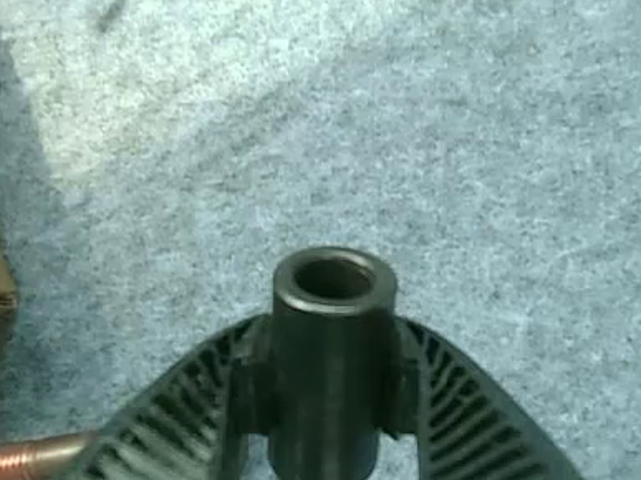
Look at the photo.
How far into the scene is the black cylindrical sleeve at [327, 417], counting from the camera?
(a) 41.9 cm
(b) 22.3 cm
(c) 11.9 cm

(c)

How far into the scene is the spot at [376, 277], counting from the camera?
(a) 11.9 cm
(b) 21.1 cm

(a)

How far into the scene is the spot at [593, 312], counting from the camera?
(a) 64.5 cm
(b) 32.6 cm
(c) 127.8 cm
(d) 16.4 cm

(d)

How far into the scene is the spot at [259, 353], counting from the camera?
(a) 17.1 cm
(b) 12.1 cm

(b)

How far into the scene is the spot at [368, 19], counting from the camera?
(a) 18.4 cm
(b) 63.1 cm
(c) 9.9 cm
(d) 34.1 cm

(a)

How far into the scene is the spot at [164, 158], counting from the camera?
(a) 36.6 cm
(b) 5.0 cm
(c) 18.8 cm
(d) 9.6 cm

(c)

How far would I have to move to get from the black cylindrical sleeve at [327, 417] to the spot at [55, 383] in a straight line?
(a) 19.3 cm
(b) 9.2 cm
(c) 40.8 cm
(d) 4.3 cm

(b)

